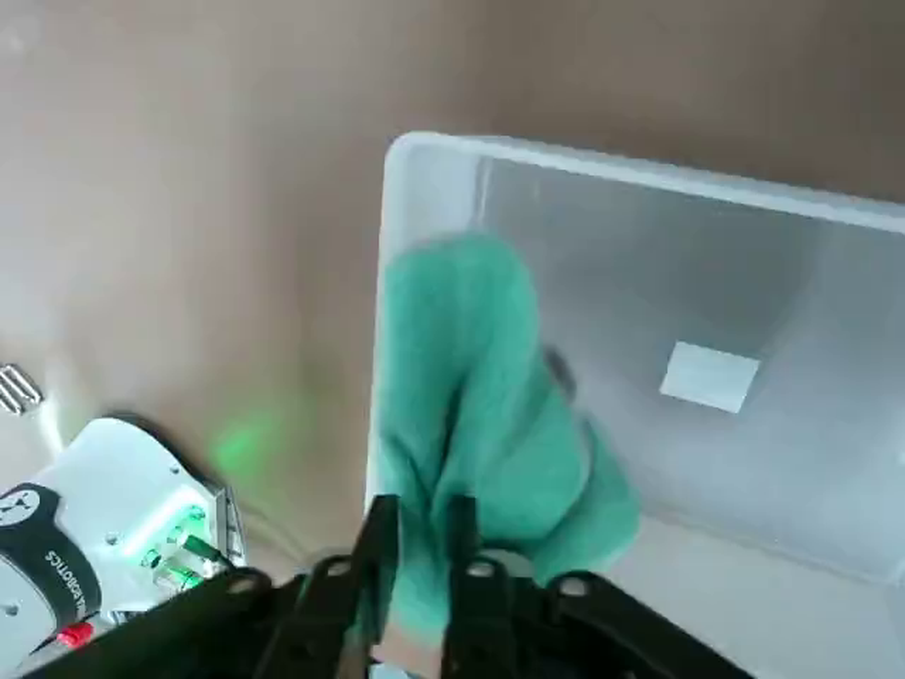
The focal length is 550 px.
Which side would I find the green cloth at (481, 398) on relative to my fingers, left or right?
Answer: Right.
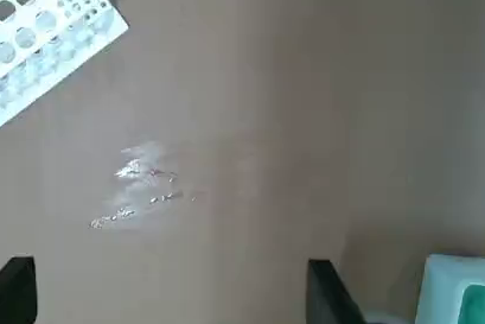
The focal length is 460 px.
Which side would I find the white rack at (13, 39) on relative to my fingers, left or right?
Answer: Left.
